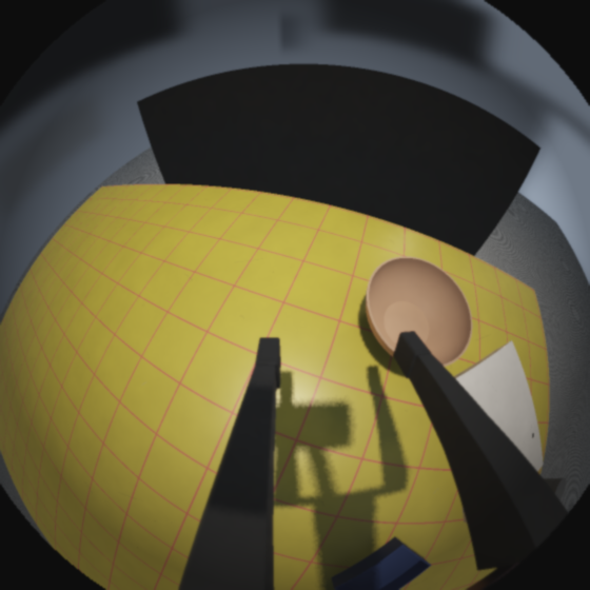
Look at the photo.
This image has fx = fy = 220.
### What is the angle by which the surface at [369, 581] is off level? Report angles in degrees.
0

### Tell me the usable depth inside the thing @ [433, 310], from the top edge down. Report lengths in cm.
4

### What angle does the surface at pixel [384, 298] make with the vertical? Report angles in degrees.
49

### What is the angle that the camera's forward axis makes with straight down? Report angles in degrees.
32

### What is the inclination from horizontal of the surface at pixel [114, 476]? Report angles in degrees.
0

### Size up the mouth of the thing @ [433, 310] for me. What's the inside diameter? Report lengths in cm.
11

